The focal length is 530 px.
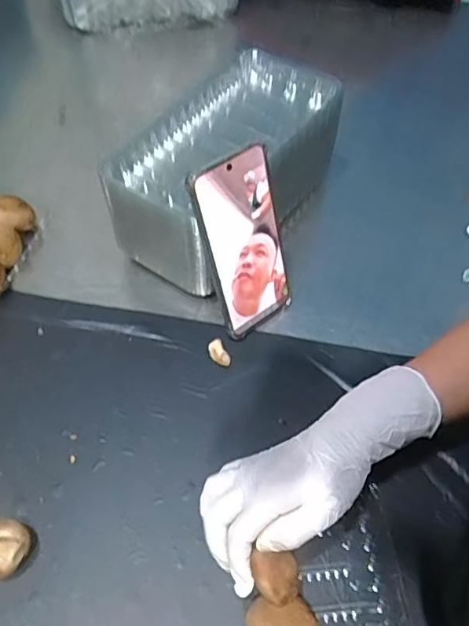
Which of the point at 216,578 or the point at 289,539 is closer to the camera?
the point at 289,539

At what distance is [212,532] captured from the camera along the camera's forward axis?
0.363m

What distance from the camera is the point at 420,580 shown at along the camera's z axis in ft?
1.239

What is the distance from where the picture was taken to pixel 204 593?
1.232ft

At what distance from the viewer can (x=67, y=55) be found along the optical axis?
82.0 centimetres

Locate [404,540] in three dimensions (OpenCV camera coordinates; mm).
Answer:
(132, 177, 396)

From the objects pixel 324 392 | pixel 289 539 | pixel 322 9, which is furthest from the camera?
pixel 322 9

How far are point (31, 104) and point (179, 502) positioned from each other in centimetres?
56.1

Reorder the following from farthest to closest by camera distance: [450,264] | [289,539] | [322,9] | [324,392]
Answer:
[322,9]
[450,264]
[324,392]
[289,539]

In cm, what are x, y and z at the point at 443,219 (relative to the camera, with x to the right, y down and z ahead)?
(22.8, -9.9, 60.2)

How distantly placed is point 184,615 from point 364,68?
887 millimetres

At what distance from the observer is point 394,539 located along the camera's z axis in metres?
0.396

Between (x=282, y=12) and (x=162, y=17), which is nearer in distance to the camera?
(x=162, y=17)

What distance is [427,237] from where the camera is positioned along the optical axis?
0.589 m

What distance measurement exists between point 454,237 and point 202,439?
355 millimetres

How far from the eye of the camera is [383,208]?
609 mm

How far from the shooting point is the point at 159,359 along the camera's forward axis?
1.625 feet

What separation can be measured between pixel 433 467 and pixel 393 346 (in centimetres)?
12.1

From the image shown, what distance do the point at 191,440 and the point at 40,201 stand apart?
0.344 metres

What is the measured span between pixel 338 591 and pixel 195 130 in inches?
17.28

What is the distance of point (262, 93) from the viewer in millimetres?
590

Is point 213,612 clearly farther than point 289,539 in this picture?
Yes

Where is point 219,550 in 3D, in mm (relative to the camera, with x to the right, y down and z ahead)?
(-11, 169, 356)
